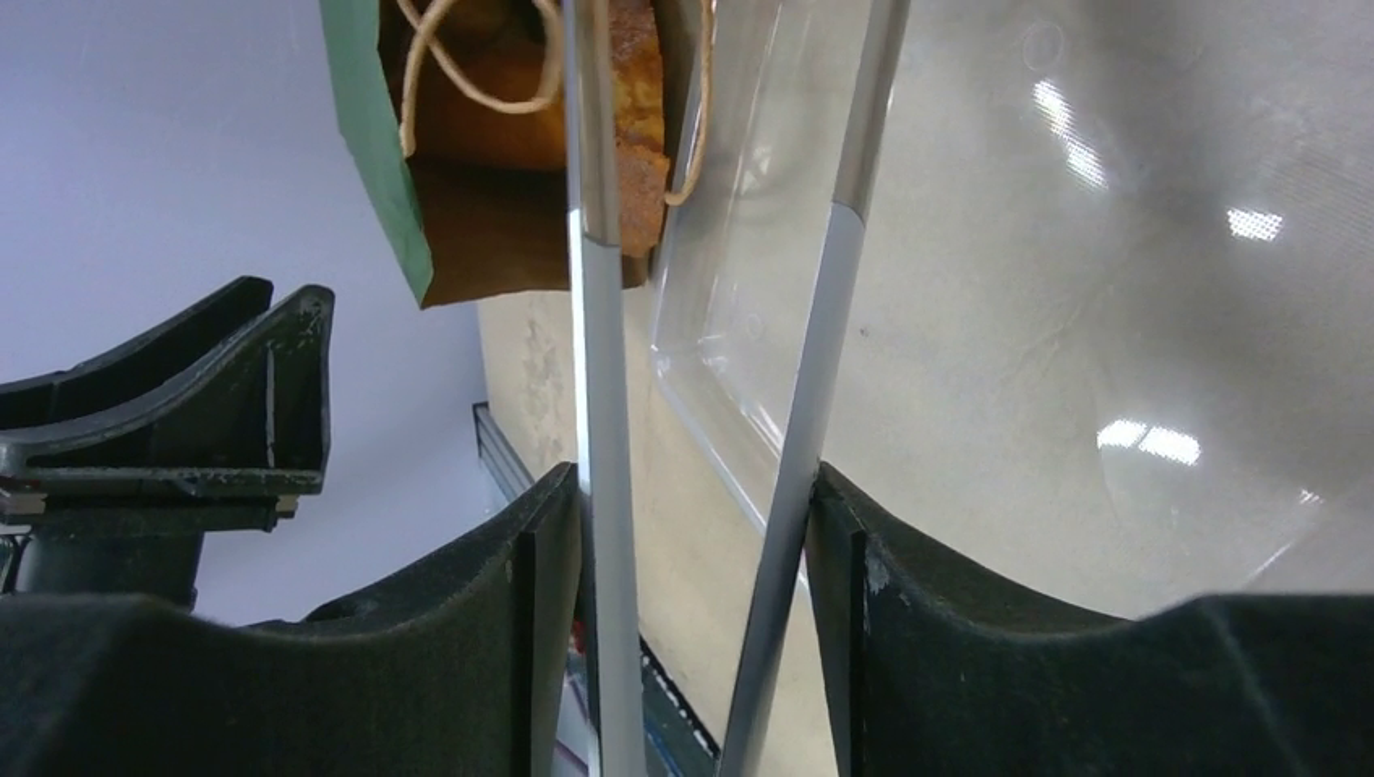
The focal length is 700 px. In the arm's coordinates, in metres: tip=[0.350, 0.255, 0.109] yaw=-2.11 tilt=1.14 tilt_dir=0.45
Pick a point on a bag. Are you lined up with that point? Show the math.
Bag: pixel (488, 258)
Going straight down, the gripper lands at: (995, 395)
Error right in the image ≈ -0.234 m
Error up in the image ≈ 0.011 m
Image right, in the arm's axes = (cos(yaw), sin(yaw)) = (cos(-2.11), sin(-2.11)) = (-0.513, -0.858)
Image up, in the arm's axes = (-sin(yaw), cos(yaw)) = (0.858, -0.513)
Move = error right · image right + error up · image up = -0.234 · (-0.513, -0.858) + 0.011 · (0.858, -0.513) = (0.129, 0.195) m
Target = tip + move = (0.350, 0.255) + (0.129, 0.195) = (0.479, 0.450) m
Length of the move = √(0.129² + 0.195²) = 0.234 m
Lined up (within 0.02 m)? 0.234 ≥ 0.02, so no
